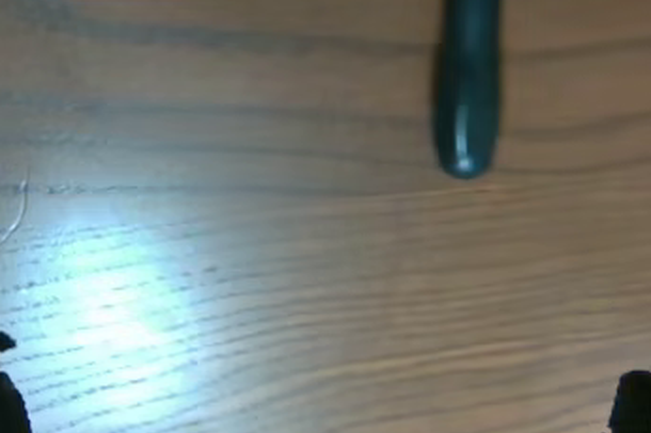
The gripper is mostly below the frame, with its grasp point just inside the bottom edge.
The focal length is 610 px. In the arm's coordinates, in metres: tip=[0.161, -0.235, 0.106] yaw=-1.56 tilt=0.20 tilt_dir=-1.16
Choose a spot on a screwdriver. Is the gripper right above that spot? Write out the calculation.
Screwdriver: pixel (471, 48)
Where the gripper would land: (247, 182)
Error right in the picture ≈ 0.067 m
Error up in the picture ≈ 0.045 m
Picture right, in the arm's axes = (cos(yaw), sin(yaw)) = (cos(-1.56), sin(-1.56)) = (0.011, -1.000)
Picture up, in the arm's axes = (-sin(yaw), cos(yaw)) = (1.000, 0.011)
Move = error right · picture right + error up · picture up = 0.067 · (0.011, -1.000) + 0.045 · (1.000, 0.011) = (0.046, -0.067) m
New position = tip + move = (0.161, -0.235) + (0.046, -0.067) = (0.207, -0.302) m
Length of the move = √(0.046² + (-0.067)²) = 0.081 m
Lined up (within 0.02 m)? 0.081 ≥ 0.02, so no
